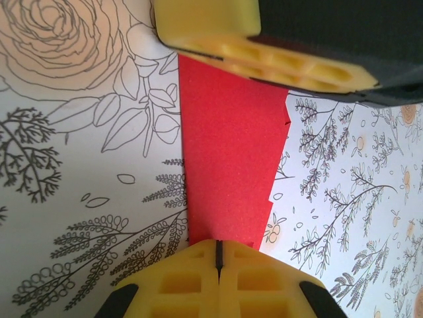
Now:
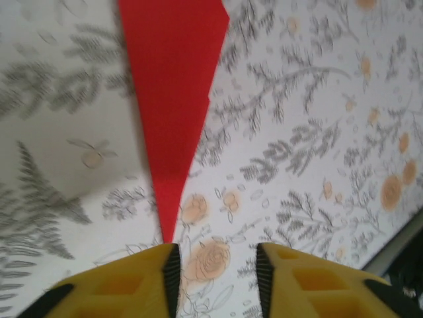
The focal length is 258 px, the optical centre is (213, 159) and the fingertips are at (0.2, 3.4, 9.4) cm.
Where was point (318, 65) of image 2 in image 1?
[376, 182]
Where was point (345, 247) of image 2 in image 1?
out of view
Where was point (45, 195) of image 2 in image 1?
out of view
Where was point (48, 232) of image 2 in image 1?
out of view
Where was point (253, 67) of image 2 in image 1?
[329, 193]
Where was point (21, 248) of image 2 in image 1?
out of view
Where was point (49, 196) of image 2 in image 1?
out of view
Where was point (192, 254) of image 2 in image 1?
out of view
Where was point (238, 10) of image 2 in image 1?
[322, 130]
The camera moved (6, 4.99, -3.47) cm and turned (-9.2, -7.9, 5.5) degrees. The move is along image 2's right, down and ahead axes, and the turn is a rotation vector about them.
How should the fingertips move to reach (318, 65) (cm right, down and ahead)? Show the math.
Same point in image 1: (376, 182)
Lens distortion: small
Corrected for the turn = (376, 182) rotated by (9.2, 7.9, -5.5) degrees = (431, 121)
Parallax in x = 431 - 318 = 113 px
Pixels from centre = 431 - 213 = 218 px
Depth = (focal length × move right - pixels from centre × move ahead) / parallax = (258 × 6 - 218 × (-3.47)) / 113 = (1548 - (-756.46)) / 113 = 2304.46 / 113 = 20.4 cm
Right of the camera = (x - centre x) × depth / focal length = (318 - 213) × 20.4 / 258 = 8.3 cm
Down from the camera = (y - centre y) × depth / focal length = (65 - 159) × 20.4 / 258 = -7.4 cm
From the fingertips = (right, down, depth) - fingertips = (8.3, -7.4, 20.4) - (0.2, 3.4, 9.4) = (8.1, -10.8, 11.0) cm
Between the fingers? no
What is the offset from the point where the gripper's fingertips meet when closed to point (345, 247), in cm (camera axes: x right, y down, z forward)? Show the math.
Same point in image 1: out of view, so can't triangulate
Depth by eye ≈ 24.5 cm
Right of the camera = (x - centre x) × depth / focal length = (345 - 213) × 24.5 / 258 = 12.5 cm
Down from the camera = (y - centre y) × depth / focal length = (247 - 159) × 24.5 / 258 = 8.4 cm
From the fingertips = (right, down, depth) - fingertips = (12.5, 8.4, 24.5) - (0.2, 3.4, 9.4) = (12.3, 5.0, 15.1) cm
Between the fingers? no
